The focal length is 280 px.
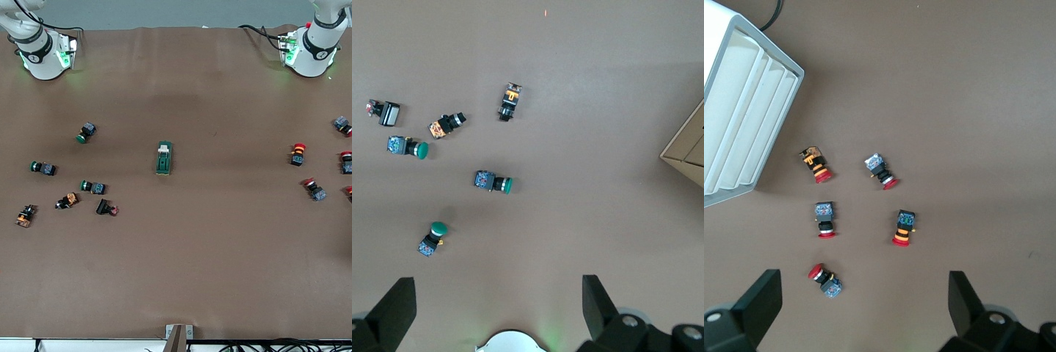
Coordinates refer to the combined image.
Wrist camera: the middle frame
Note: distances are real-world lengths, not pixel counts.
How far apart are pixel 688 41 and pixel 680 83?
82 millimetres

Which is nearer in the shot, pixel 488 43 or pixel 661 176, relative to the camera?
pixel 488 43

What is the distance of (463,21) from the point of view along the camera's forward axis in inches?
22.48

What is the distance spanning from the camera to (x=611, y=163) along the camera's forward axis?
0.633 meters

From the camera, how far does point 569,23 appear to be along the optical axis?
57.6 cm

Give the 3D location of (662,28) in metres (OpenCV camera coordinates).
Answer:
(0.272, -0.299, 0.581)

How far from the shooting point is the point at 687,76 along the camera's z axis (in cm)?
59.9

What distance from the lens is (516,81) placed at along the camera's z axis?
59.5 cm

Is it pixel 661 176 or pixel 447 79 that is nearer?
pixel 447 79

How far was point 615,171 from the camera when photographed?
637mm

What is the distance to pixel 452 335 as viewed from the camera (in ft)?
2.338

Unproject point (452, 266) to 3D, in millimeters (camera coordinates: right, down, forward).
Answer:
(-181, 216, 675)

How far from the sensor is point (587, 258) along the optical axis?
677mm

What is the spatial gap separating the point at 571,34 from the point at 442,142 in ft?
1.150

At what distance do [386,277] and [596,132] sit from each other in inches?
23.81

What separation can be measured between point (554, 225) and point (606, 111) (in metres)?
0.278
